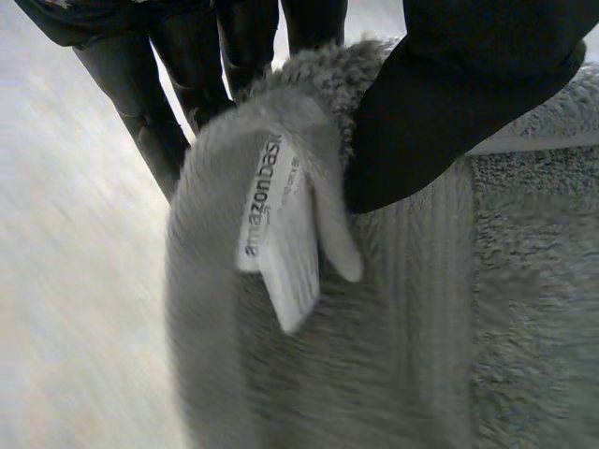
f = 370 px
In this picture, how far from the camera is the spot at (36,368)?
a) 24 cm
b) 97 cm
c) 48 cm
Answer: c
Could you check which is nearer to the camera, the spot at (75,110) or the spot at (61,433)?
a) the spot at (75,110)
b) the spot at (61,433)
Answer: b
distance camera the spot at (40,331)
a) 310 cm
b) 92 cm
c) 169 cm
d) 50 cm
Answer: d
